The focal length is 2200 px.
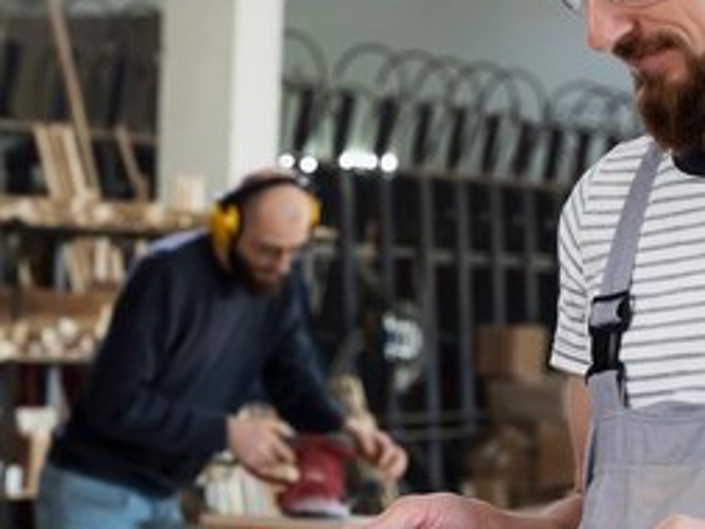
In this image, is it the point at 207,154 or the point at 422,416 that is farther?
the point at 422,416

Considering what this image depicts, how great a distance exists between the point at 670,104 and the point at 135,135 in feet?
26.5

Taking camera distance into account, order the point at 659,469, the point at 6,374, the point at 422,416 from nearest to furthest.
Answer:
the point at 659,469
the point at 6,374
the point at 422,416

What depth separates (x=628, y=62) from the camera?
185cm

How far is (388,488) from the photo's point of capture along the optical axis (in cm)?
587

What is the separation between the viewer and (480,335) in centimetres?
1031

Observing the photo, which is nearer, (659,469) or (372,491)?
(659,469)

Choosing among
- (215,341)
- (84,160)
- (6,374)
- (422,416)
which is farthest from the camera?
(422,416)

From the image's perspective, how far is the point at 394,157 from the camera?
10.3 meters

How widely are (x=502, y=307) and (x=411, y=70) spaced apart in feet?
8.18

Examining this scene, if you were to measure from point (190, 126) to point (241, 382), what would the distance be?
2.43 meters

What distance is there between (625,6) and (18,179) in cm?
746

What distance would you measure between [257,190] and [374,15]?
849cm

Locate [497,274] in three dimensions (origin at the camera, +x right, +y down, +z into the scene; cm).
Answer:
(70, 5, 1070)

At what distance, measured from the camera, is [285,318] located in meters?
5.06

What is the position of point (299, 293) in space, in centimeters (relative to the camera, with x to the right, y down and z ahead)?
(-12, 7, 512)

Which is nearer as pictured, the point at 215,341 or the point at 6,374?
the point at 215,341

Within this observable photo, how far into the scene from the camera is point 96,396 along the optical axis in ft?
15.5

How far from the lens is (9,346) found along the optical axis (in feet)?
22.6

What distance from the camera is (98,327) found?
23.7ft

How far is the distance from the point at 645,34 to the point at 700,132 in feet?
0.33

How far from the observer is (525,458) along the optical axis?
9.52 meters

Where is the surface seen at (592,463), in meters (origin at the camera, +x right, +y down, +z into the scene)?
(0.21, 0.17, 1.90)
